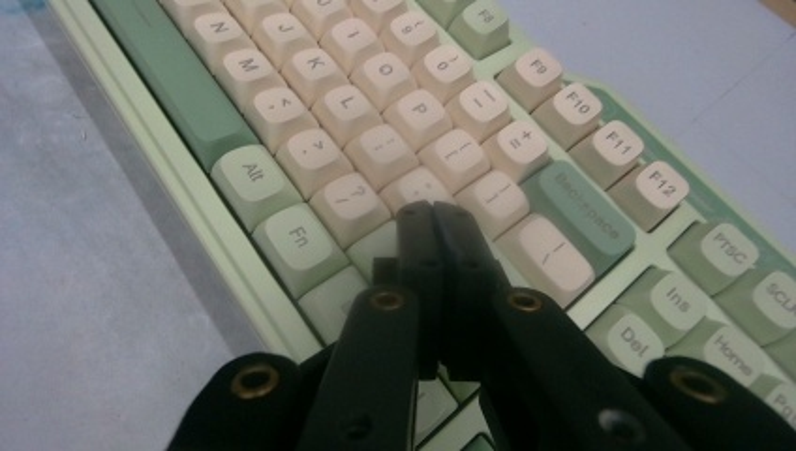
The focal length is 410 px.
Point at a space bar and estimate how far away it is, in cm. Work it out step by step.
Pixel: (211, 126)
Edge pixels: (150, 88), (195, 57)
Size in the image = sqrt((195 - 150)^2 + (88 - 57)^2) = 55 px
Real size: about 1.7 cm
Depth = focal length * real size / size in the image = 410 * 1.7 / 55 = 12.7 cm
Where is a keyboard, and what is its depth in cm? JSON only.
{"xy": [316, 111], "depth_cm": 13.0}
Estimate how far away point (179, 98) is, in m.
0.121
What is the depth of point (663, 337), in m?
0.115
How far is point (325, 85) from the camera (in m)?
0.132
